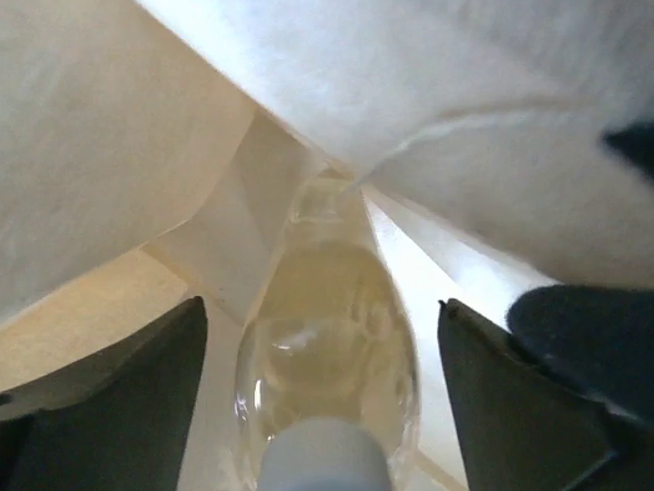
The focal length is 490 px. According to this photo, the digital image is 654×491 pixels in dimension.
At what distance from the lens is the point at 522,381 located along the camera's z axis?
0.283 ft

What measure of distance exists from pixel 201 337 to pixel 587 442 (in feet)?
0.353

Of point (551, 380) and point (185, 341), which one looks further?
point (185, 341)

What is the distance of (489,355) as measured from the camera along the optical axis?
10.2 centimetres

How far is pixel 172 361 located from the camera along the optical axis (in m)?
0.117

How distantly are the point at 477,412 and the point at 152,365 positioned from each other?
74 mm

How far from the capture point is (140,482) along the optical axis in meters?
0.097

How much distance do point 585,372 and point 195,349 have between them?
10.0 centimetres

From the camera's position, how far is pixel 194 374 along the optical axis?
0.135 m

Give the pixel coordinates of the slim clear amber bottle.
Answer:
(327,347)

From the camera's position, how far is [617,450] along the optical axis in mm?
57

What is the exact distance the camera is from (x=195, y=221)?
0.842 ft

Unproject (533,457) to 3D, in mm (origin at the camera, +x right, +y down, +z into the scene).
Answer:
(35, 36, 80)

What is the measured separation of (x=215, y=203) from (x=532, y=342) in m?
0.195

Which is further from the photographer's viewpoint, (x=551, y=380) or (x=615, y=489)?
(x=551, y=380)

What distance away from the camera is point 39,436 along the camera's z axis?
0.064 meters

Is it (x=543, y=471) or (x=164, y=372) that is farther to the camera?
(x=164, y=372)

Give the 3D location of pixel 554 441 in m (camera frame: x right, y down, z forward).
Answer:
(0.035, 0.030, 0.073)
